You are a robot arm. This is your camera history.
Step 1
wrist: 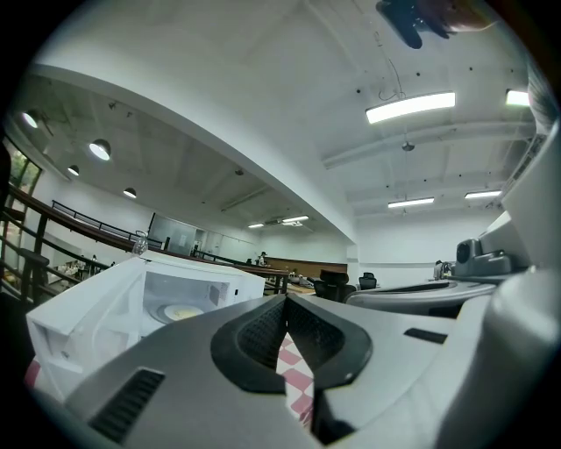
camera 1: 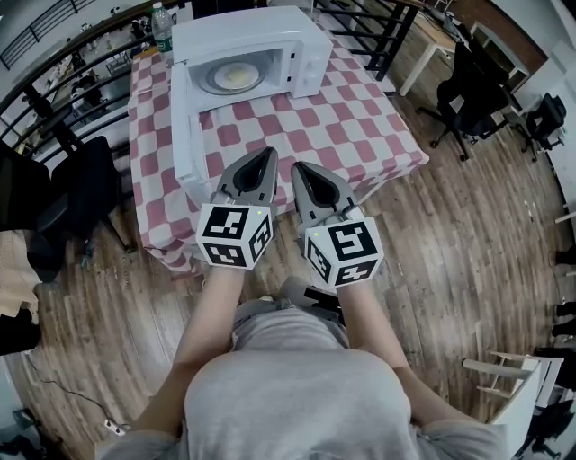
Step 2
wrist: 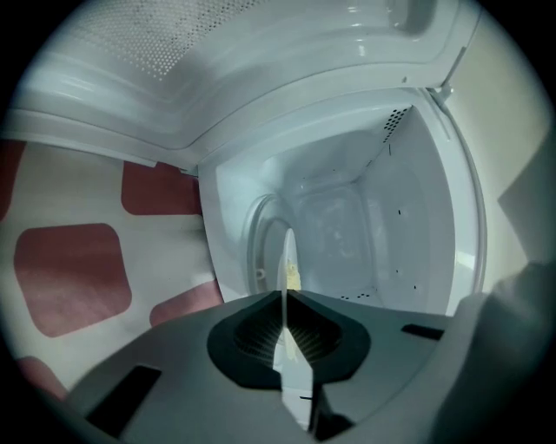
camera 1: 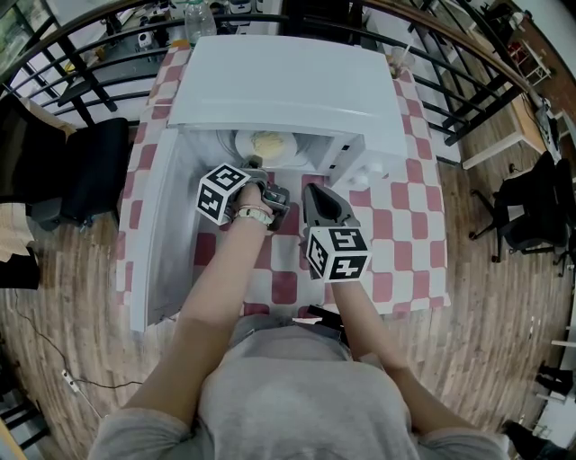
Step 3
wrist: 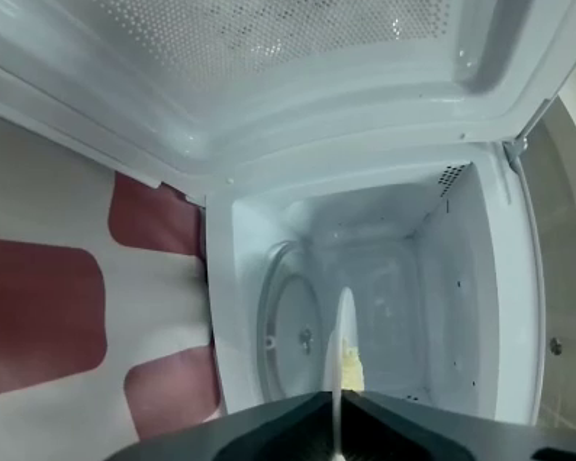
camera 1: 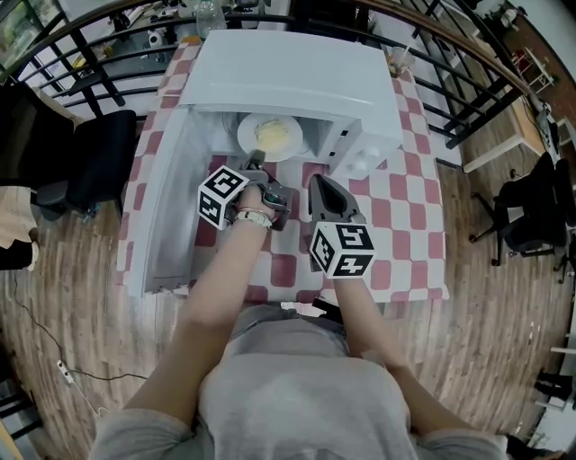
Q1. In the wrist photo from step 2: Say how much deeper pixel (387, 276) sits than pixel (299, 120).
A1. roughly 0.14 m

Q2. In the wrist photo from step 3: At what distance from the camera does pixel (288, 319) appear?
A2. roughly 0.21 m

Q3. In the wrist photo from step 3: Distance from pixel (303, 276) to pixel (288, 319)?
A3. roughly 0.08 m

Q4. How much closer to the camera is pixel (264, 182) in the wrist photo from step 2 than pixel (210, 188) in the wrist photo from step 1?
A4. 4.35 m

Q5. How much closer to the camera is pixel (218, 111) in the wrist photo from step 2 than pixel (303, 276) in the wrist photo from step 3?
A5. 0.22 m

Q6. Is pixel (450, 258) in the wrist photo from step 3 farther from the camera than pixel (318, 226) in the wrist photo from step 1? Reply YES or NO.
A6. NO

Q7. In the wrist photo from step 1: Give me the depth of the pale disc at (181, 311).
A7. roughly 0.38 m

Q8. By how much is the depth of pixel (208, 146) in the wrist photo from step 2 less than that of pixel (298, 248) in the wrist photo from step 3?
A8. 0.19 m

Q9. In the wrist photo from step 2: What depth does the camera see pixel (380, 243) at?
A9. roughly 0.23 m

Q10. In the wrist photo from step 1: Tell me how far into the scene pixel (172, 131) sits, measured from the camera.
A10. roughly 2.19 m

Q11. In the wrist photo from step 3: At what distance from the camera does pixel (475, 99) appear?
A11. roughly 0.08 m

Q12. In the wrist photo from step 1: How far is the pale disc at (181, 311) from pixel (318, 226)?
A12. roughly 5.28 m

